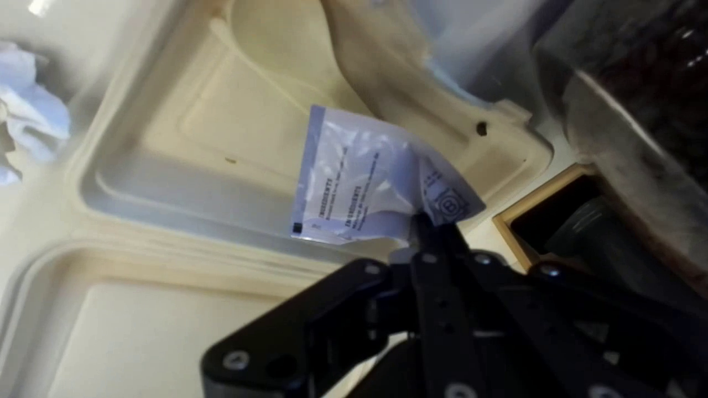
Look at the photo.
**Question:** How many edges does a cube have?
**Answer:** Twelve edges

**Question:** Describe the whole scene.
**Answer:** A black gripper reaches in from the bottom and holds a pale, printed packet over a beige compartmented tray with a spoon in it. Crumpled white material lies at the left edge. On the right are a clear container with dark contents and a wooden-edged box holding a dark object.

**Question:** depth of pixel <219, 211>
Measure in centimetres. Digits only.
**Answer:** 20.7

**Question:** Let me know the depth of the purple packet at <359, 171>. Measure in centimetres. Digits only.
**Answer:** 15.1

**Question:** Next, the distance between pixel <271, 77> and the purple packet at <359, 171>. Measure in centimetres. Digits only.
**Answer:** 5.8

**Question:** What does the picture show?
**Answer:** A black robotic gripper holds a small pale packet with printed text above a light-colored tray.

